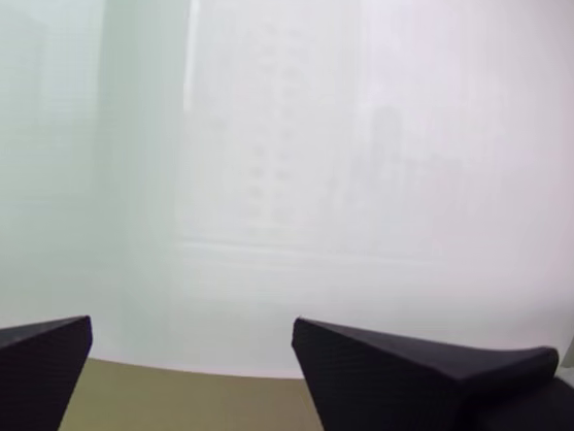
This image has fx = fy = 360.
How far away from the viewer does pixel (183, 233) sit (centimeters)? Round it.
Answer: ~52cm
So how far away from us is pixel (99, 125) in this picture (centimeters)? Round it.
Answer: ~45cm
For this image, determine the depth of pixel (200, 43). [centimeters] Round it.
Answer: ~45cm
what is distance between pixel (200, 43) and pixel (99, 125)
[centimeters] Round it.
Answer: ~19cm
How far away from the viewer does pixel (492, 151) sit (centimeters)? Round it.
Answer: ~61cm
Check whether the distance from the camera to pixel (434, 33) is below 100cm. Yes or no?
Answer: yes
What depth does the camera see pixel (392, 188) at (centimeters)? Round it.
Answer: ~57cm
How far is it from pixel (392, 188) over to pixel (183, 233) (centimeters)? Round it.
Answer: ~34cm
